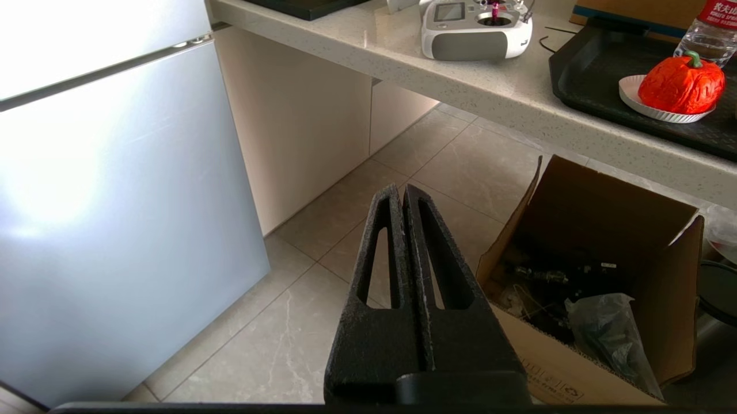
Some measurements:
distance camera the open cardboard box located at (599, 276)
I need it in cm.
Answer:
112.4 cm.
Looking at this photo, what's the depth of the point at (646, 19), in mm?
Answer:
619 mm.
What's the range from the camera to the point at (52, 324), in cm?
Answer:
71.8 cm.
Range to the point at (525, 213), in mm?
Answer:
1237 mm.
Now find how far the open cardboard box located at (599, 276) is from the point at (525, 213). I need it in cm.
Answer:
28.5 cm.
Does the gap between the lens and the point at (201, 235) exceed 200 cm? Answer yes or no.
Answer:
No.
